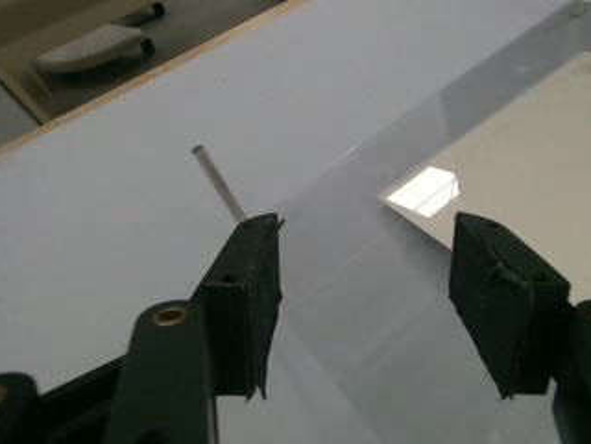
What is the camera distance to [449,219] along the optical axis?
0.214 metres

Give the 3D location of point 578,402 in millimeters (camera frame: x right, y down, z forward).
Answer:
(46, 29, 61)

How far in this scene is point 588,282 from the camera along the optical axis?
0.575 ft

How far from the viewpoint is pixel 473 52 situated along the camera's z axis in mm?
296

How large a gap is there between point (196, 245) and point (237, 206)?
0.112ft

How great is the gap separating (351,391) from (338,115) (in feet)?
0.616

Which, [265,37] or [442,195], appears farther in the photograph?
[265,37]

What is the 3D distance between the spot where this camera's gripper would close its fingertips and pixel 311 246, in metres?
0.113

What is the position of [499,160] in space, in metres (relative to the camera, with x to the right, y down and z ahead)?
(0.122, -0.037, 0.229)

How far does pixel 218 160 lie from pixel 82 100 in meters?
1.589

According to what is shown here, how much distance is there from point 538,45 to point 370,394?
0.279m

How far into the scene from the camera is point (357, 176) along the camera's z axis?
0.248 m

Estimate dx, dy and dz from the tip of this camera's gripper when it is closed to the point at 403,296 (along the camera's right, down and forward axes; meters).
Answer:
(0.035, 0.029, 0.081)

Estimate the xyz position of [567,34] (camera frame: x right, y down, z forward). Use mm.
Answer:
(205, -141, 285)

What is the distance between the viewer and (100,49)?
1.616 metres

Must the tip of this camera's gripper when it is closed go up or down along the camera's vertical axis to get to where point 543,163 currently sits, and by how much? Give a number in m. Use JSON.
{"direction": "up", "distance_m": 0.041}

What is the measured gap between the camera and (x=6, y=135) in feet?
4.058

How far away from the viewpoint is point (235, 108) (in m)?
0.320

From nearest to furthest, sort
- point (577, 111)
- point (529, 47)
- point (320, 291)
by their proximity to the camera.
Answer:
point (320, 291) < point (577, 111) < point (529, 47)

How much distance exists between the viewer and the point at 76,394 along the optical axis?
0.065 m

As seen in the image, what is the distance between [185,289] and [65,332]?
7.0cm

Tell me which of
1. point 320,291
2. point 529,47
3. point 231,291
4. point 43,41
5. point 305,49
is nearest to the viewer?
point 231,291

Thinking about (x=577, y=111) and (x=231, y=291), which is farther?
(x=577, y=111)

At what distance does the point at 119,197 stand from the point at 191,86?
12.4cm

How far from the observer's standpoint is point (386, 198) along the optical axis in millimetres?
232

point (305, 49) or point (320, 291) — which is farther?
point (305, 49)

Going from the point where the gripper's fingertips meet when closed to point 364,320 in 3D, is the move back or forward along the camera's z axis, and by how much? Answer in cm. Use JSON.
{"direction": "forward", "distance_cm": 7.9}
